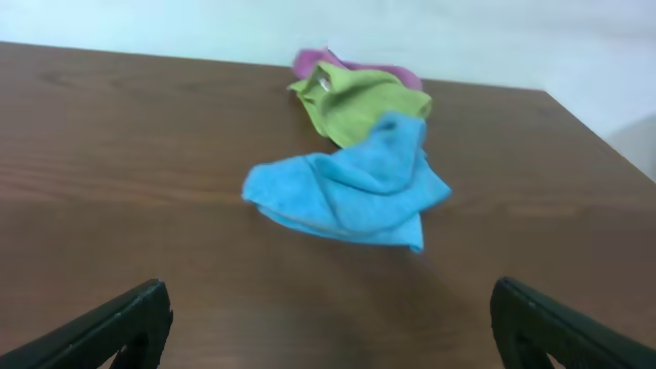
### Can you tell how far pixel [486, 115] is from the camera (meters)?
0.566

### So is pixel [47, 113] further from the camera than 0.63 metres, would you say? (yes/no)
No.

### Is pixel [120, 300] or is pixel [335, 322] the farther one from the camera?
pixel [335, 322]

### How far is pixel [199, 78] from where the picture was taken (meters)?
0.534

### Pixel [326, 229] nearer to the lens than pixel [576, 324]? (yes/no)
No.

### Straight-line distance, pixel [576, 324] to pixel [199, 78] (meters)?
0.567

